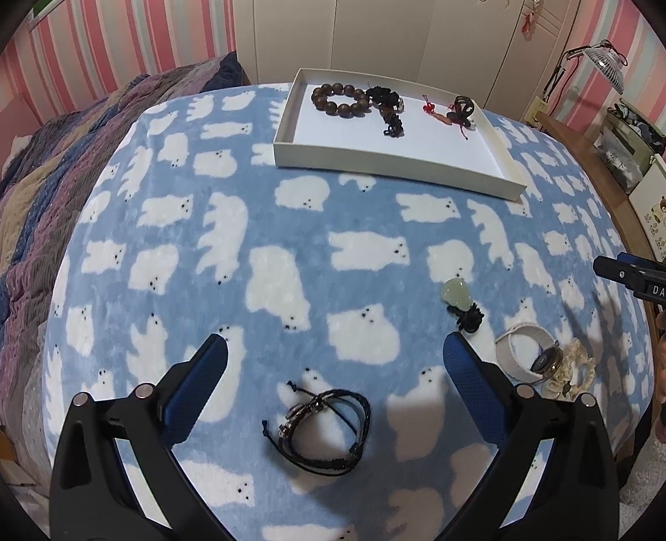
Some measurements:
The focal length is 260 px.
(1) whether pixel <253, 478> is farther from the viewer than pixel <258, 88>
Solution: No
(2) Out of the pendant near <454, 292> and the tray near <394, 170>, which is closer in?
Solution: The pendant
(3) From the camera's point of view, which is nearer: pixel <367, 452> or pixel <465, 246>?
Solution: Pixel <367, 452>
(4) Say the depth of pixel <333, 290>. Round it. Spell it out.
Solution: Twenty-three centimetres
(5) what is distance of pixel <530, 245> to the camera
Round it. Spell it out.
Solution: Twenty-seven centimetres
